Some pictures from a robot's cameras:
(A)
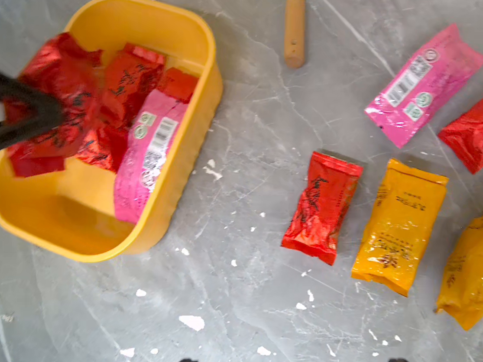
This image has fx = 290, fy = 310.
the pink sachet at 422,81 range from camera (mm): 274
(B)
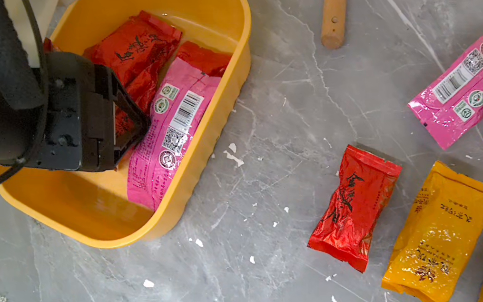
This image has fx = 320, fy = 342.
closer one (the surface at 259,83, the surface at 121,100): surface at 121,100
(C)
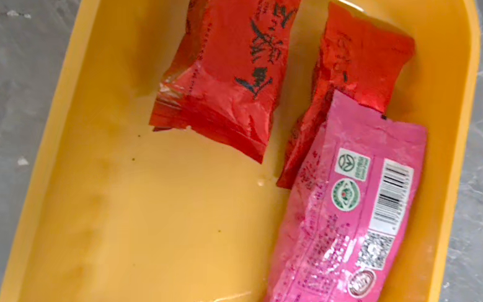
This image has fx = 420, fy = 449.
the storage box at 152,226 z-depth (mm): 227
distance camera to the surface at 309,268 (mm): 189
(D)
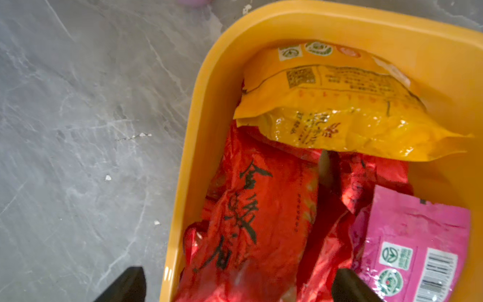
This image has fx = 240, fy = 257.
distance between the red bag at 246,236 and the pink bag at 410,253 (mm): 97
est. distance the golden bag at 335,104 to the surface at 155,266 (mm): 175
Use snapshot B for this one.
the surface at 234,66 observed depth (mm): 288
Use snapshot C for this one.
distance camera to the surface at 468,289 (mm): 243
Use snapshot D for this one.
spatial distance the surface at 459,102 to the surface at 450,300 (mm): 104
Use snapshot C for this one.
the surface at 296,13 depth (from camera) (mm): 240
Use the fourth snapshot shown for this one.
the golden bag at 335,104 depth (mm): 111
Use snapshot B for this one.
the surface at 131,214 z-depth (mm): 327
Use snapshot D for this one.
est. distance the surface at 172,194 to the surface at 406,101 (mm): 159
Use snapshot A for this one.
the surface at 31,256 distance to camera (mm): 360
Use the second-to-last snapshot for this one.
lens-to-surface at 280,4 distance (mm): 213
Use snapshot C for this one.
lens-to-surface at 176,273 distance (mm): 226
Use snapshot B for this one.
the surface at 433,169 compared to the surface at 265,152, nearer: surface at 433,169
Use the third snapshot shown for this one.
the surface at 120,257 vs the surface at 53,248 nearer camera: surface at 53,248
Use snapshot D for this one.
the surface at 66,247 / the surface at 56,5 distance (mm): 178
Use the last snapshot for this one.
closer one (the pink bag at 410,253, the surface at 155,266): pink bag at 410,253
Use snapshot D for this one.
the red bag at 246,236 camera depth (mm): 104
